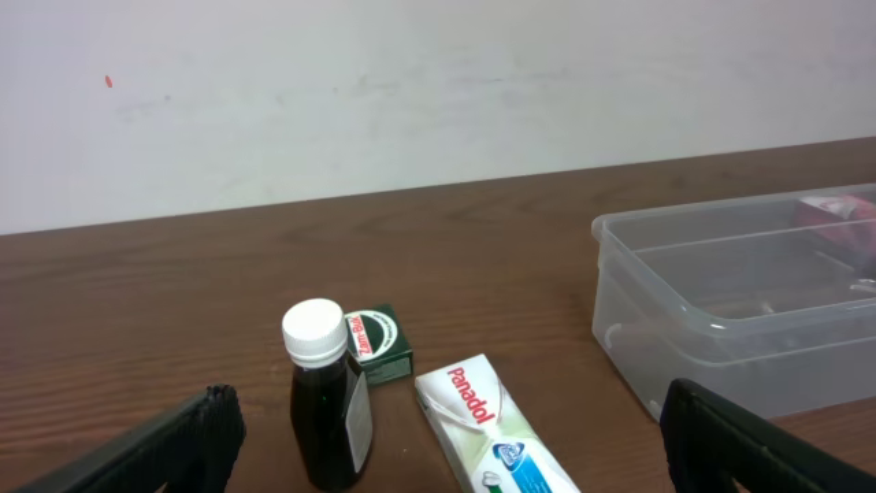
Question: The white cap at (315, 323) — how wide is it in reality, in centimeters?
Answer: 2.7 centimeters

Question: How far into the scene is the white cap at (315, 323), counting from the camera, in centimeters?
Answer: 20.7 centimeters

Question: Say the depth of the white Panadol box at (503, 463). Report lengths in centimeters.
Answer: 23.0 centimeters

Question: Compute the depth of the bottle at (330, 408) in camera coordinates. Report lengths in centimeters.
Answer: 21.9 centimeters

